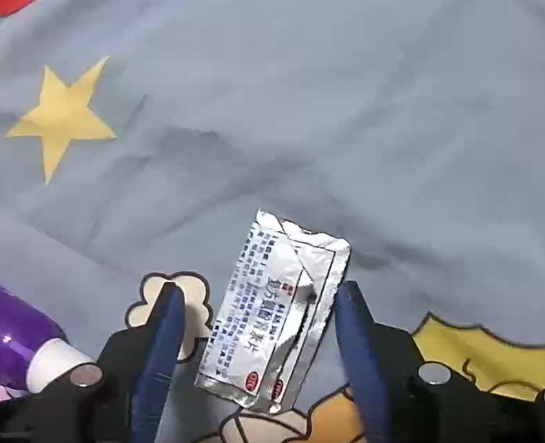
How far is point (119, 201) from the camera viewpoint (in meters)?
0.143

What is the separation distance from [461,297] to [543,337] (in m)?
0.032

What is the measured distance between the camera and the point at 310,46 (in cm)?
13.4

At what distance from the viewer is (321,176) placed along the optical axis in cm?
12.9

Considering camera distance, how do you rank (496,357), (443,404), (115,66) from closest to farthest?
(443,404) < (496,357) < (115,66)

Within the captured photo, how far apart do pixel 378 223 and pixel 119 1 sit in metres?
0.133

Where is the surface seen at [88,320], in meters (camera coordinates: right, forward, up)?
(-0.066, 0.140, -0.037)

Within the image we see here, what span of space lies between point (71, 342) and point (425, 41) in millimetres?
164

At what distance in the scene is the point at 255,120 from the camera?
0.134 meters

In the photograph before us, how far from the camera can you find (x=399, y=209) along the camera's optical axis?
0.406 ft

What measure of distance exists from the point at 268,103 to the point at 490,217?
0.261 feet

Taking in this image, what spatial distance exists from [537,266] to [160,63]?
0.479ft

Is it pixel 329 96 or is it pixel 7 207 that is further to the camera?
pixel 7 207

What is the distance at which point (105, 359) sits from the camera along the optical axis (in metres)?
0.086

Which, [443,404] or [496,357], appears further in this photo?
[496,357]

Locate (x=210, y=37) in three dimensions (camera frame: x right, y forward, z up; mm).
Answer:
(-22, 141, 66)

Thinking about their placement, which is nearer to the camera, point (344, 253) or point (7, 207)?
point (344, 253)

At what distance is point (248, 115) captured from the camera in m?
0.135

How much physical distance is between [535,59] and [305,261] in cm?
10.5

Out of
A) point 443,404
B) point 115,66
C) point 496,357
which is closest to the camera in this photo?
point 443,404

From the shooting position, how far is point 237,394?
126 millimetres

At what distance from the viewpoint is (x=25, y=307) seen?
133mm

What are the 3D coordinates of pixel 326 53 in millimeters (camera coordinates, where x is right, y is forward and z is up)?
(18, 132, 55)
